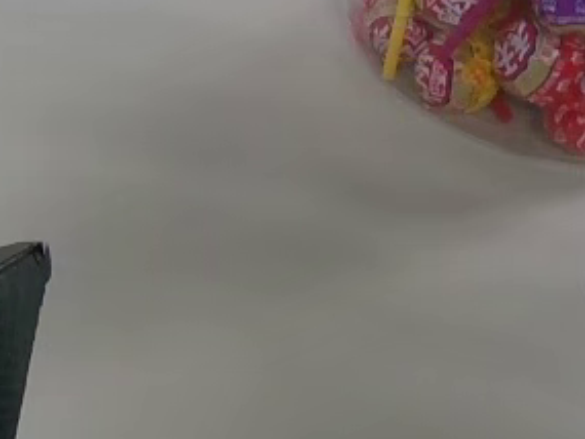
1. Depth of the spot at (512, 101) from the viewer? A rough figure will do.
9 in
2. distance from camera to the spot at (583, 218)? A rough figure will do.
9 in
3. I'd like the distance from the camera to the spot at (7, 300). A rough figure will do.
3 in
